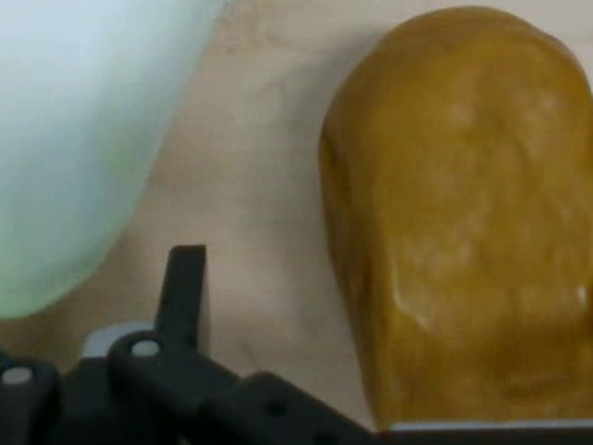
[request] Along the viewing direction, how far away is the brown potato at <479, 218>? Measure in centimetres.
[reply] about 17.6 centimetres
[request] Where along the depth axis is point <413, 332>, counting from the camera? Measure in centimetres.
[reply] about 17.4 centimetres
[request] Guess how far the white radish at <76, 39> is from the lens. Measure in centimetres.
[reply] about 18.3 centimetres
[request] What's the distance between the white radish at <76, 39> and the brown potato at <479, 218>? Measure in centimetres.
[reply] about 8.2 centimetres
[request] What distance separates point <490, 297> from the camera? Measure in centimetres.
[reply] about 17.4 centimetres
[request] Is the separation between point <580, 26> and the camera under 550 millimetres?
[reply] yes
